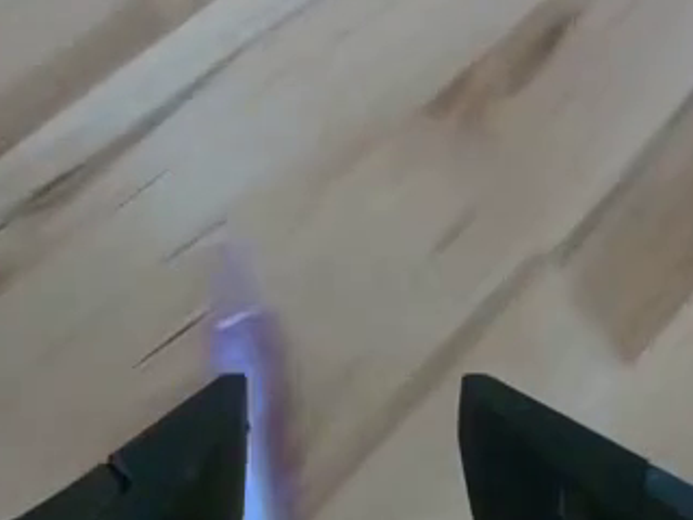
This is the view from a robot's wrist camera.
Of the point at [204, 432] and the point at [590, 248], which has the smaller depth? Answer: The point at [204, 432].
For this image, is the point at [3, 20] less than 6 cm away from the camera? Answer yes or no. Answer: No.
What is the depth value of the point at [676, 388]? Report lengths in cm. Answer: 19.0 cm.
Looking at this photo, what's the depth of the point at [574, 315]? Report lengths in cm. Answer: 17.6 cm.
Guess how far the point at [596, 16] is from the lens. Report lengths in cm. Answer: 18.0 cm.
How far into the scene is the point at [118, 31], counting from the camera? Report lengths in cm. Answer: 13.2 cm.
